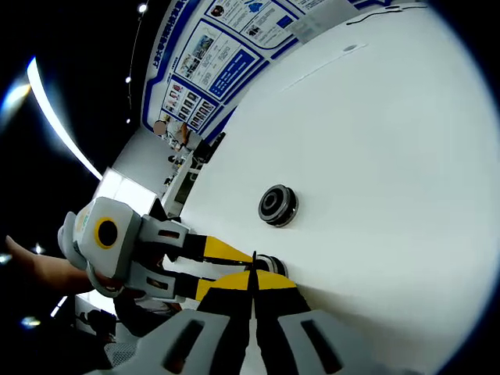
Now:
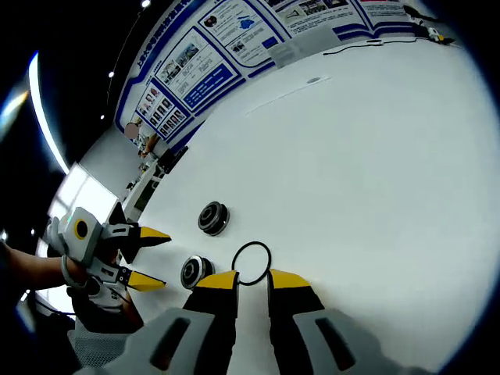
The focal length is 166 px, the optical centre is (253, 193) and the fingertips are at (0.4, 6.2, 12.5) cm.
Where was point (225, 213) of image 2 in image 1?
[293, 199]
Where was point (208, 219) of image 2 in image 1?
[274, 208]
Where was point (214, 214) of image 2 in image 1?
[281, 201]
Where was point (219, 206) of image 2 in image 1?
[286, 190]
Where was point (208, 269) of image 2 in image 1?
[281, 269]
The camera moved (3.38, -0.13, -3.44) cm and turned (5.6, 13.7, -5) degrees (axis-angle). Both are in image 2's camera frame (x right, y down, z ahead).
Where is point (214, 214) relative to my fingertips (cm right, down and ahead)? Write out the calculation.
Match in image 1: (281, 201)
Lens distortion: small
With the camera's turn undone = (281, 201) rotated by (-5.6, -13.7, 5) degrees = (240, 218)
Shift in x = 240 - 214 = 26 px
Pixels from centre = 240 - 253 = -13 px
Depth = (focal length * move right - pixels from centre * move ahead) / shift = (166 * 3.38 - (-13) * (-3.44)) / 26 = (561.08 - 44.72) / 26 = 516.36 / 26 = 19.9 cm
Right of the camera = (x - centre x) * depth / focal length = (214 - 253) * 19.9 / 166 = -4.7 cm
Down from the camera = (y - centre y) * depth / focal length = (214 - 193) * 19.9 / 166 = 2.5 cm
From the fingertips = (right, down, depth) - fingertips = (-4.7, 2.5, 19.9) - (0.4, 6.2, 12.5) = (-5.1, -3.7, 7.4) cm
Would closing now pinch that exact spot? no
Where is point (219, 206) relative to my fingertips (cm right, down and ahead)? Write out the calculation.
Match in image 1: (286, 190)
Lens distortion: small
With the camera's turn undone = (286, 190) rotated by (-5.6, -13.7, 5) degrees = (245, 207)
Shift in x = 245 - 219 = 26 px
Pixels from centre = 245 - 253 = -8 px
Depth = (focal length * move right - pixels from centre * move ahead) / shift = (166 * 3.38 - (-8) * (-3.44)) / 26 = (561.08 - 27.52) / 26 = 533.56 / 26 = 20.5 cm
Right of the camera = (x - centre x) * depth / focal length = (219 - 253) * 20.5 / 166 = -4.2 cm
Down from the camera = (y - centre y) * depth / focal length = (206 - 193) * 20.5 / 166 = 1.6 cm
From the fingertips = (right, down, depth) - fingertips = (-4.2, 1.6, 20.5) - (0.4, 6.2, 12.5) = (-4.6, -4.6, 8.0) cm
Would closing now pinch that exact spot? no
